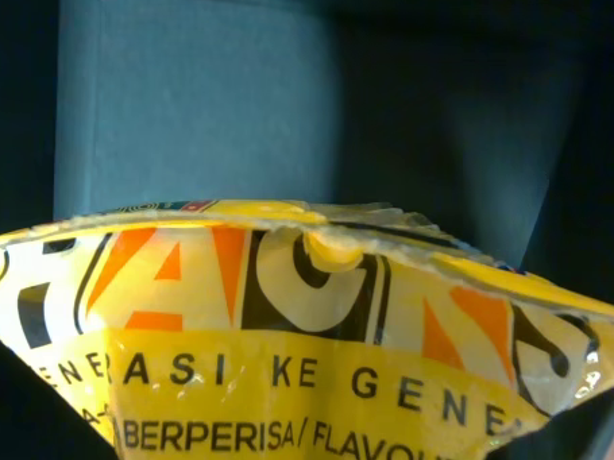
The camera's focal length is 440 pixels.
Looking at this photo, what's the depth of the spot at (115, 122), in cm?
17.7 centimetres
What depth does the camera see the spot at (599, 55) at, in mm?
138 millimetres
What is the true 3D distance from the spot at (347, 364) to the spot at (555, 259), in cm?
10.5 centimetres
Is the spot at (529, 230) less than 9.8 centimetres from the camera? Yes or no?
no
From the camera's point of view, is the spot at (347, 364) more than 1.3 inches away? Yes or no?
yes
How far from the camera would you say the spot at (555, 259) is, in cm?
14.1 centimetres
